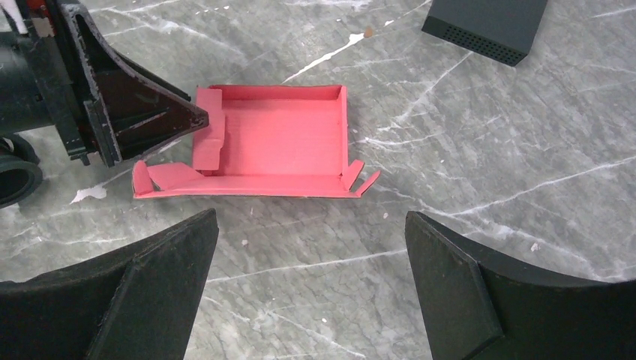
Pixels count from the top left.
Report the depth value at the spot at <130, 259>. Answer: 8.7 centimetres
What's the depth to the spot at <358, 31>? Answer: 32.9 centimetres
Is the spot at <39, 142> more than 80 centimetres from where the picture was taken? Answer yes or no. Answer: No
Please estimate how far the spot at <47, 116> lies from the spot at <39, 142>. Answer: 15.5 centimetres
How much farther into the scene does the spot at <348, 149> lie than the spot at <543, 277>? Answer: 23.9 centimetres
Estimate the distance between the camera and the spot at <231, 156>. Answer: 30.6 centimetres
